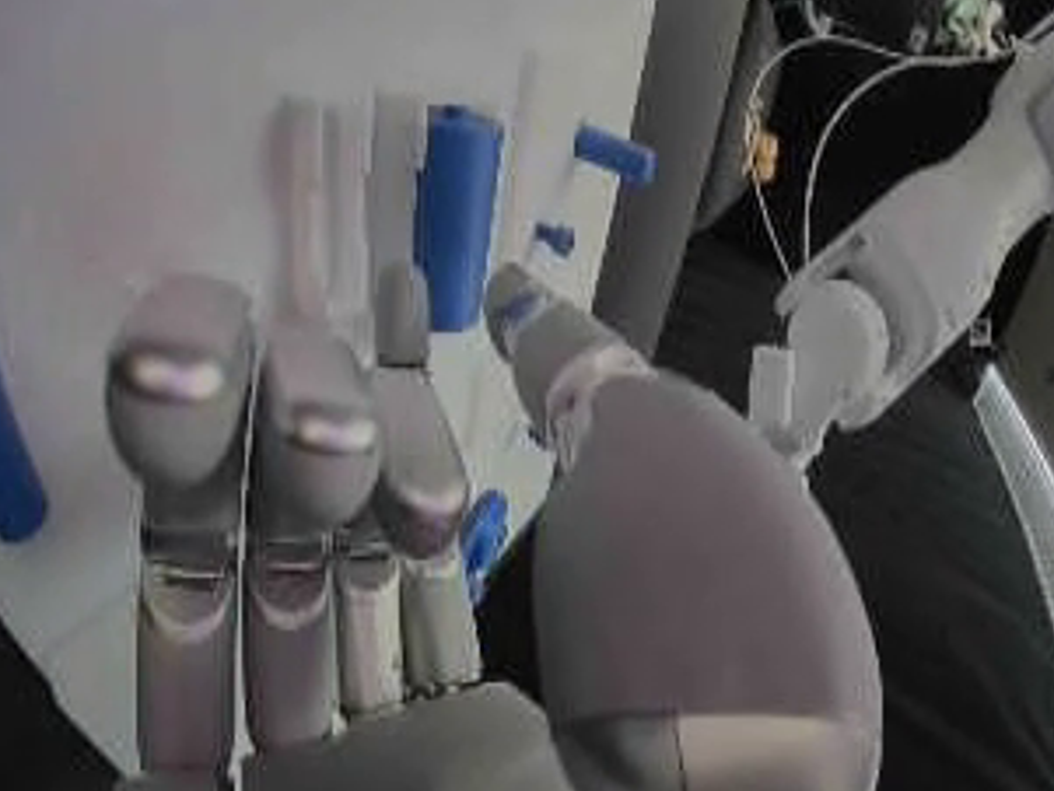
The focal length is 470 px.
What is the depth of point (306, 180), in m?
0.125
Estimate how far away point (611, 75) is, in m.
0.244
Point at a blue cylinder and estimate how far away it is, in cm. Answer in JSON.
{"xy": [463, 148], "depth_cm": 13.2}
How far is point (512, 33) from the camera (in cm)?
16.7
